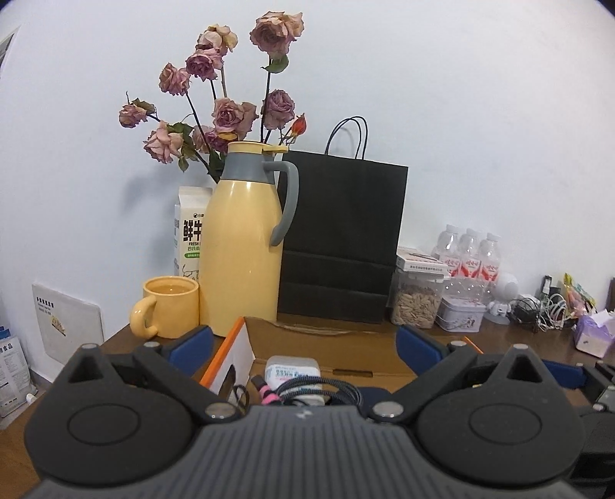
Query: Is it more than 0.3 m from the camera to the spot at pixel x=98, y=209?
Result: Yep.
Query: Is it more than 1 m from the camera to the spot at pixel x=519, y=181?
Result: Nope.
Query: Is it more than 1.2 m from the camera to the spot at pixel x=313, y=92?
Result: Nope.
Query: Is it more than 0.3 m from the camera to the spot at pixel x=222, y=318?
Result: Yep.
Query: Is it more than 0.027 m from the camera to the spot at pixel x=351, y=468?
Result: Yep.
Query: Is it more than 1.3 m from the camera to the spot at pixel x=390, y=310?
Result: Nope.
